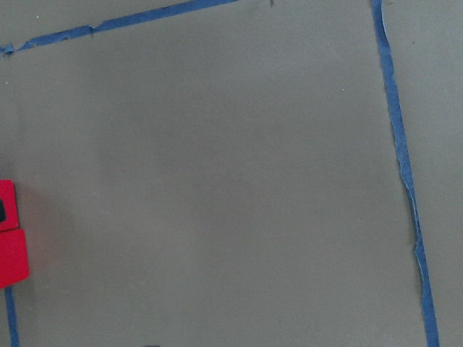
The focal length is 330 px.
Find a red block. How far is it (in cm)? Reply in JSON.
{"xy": [13, 253], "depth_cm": 32.3}
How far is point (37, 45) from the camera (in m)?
0.344
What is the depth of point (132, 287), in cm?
32.4
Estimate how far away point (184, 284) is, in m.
0.318
